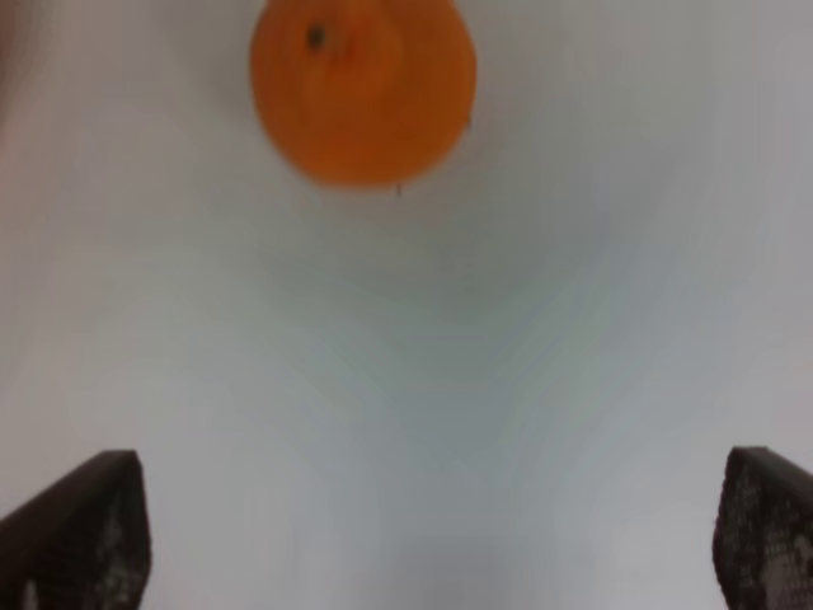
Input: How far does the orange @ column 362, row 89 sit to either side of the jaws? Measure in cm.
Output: Left 1.3 centimeters.
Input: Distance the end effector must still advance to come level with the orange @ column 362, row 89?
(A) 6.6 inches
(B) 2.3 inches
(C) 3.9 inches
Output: (A) 6.6 inches
